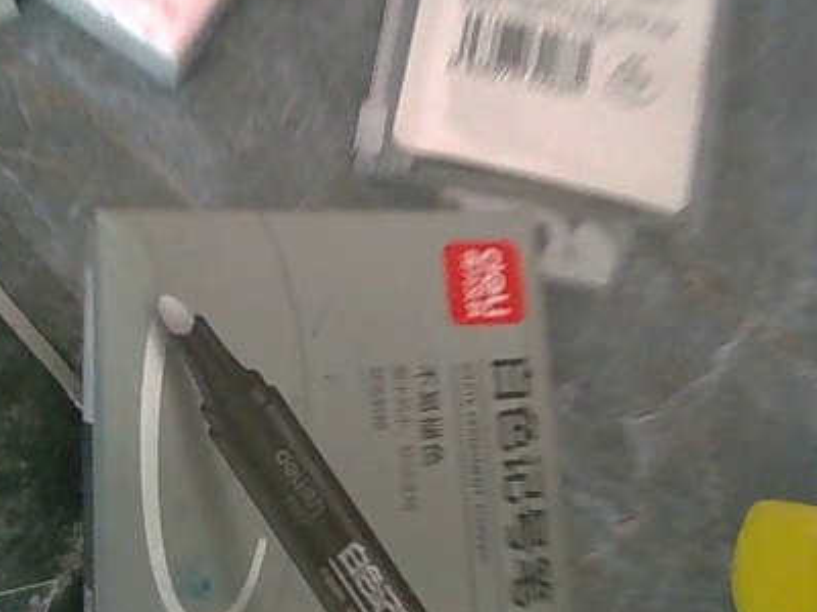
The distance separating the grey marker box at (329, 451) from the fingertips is 0.049 metres.
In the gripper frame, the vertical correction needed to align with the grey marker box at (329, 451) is 0.024 metres down.
